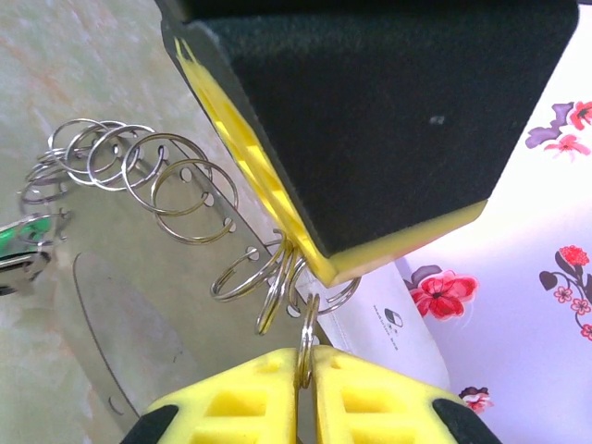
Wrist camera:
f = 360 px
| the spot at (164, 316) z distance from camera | 11in |
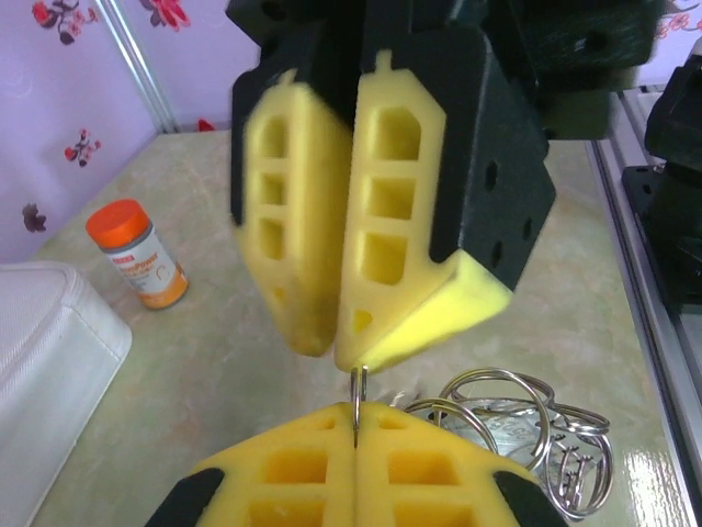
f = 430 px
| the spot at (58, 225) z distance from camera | 25in |
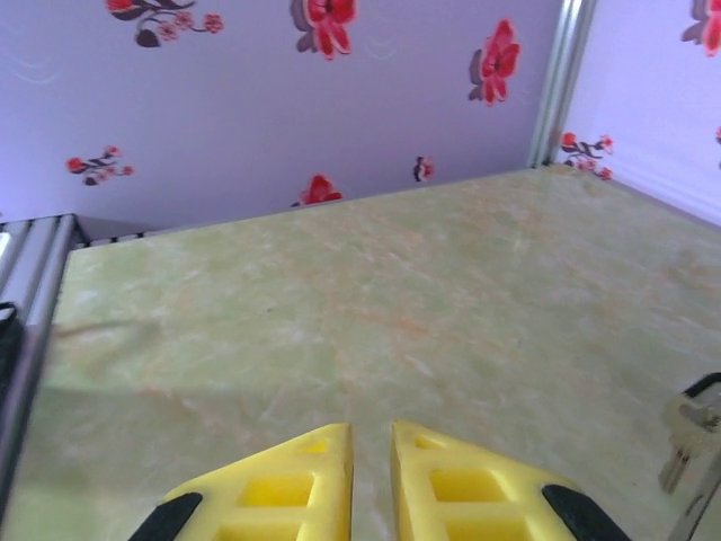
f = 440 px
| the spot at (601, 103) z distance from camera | 26in |
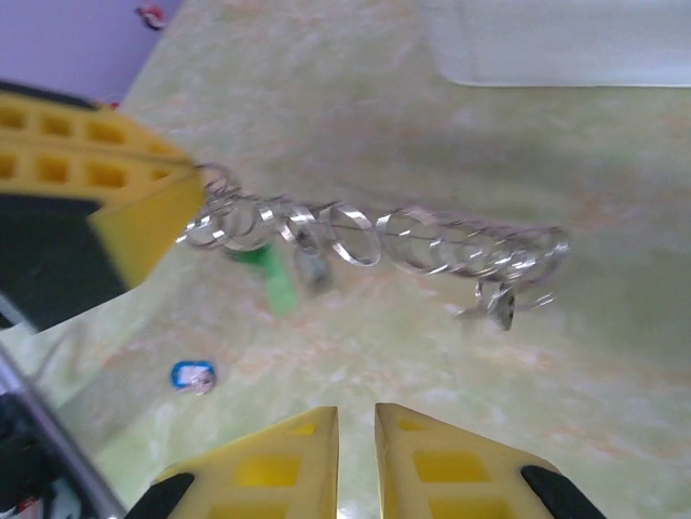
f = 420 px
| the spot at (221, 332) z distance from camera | 14in |
